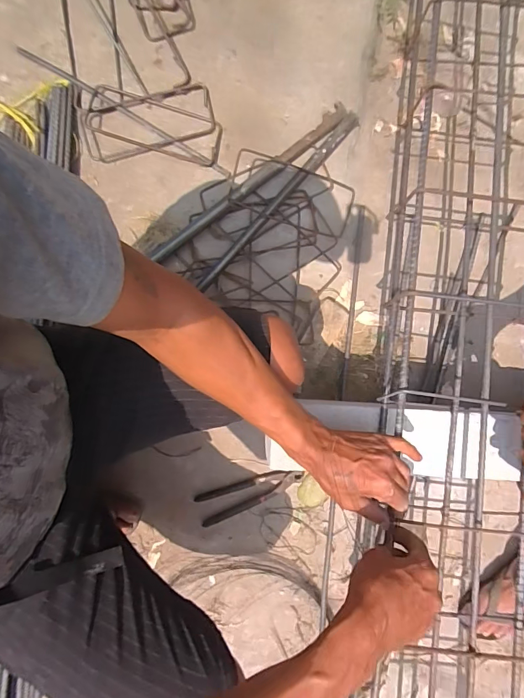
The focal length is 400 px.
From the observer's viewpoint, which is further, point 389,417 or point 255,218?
point 255,218

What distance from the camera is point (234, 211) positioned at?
75.5 centimetres

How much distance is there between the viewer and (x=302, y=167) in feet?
2.396

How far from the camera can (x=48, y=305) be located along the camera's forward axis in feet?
0.952

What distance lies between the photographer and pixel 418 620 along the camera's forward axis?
36.8cm

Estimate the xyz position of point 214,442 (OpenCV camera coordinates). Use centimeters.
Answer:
(-9.4, 18.6, 79.5)

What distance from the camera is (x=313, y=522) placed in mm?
793

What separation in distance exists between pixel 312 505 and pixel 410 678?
0.357 meters

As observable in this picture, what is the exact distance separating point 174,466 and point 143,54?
75.5cm

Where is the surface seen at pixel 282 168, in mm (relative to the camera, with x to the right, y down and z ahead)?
(38, -331, 731)

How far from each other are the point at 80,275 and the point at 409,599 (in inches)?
15.64

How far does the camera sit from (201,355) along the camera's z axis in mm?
395

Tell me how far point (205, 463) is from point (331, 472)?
0.387m

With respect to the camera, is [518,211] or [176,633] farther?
[518,211]

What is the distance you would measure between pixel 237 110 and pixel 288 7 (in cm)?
18.7

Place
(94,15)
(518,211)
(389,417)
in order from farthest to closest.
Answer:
(518,211), (94,15), (389,417)

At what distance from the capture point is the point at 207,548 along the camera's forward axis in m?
0.773

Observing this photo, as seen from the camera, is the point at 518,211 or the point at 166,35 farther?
the point at 518,211

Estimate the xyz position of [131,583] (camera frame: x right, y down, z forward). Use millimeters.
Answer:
(-163, 294, 500)

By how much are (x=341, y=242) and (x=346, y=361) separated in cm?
23.6

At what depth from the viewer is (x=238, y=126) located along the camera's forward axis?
726 millimetres

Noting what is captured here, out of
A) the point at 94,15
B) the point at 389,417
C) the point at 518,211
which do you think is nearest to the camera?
the point at 389,417

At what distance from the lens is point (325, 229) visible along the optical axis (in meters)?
0.768
